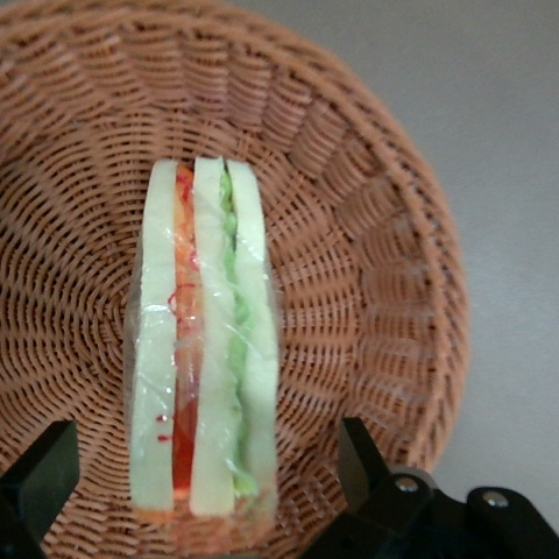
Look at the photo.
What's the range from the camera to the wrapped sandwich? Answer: I'd say 15.9 cm.
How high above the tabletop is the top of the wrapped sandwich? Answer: Its top is 11.1 cm up.
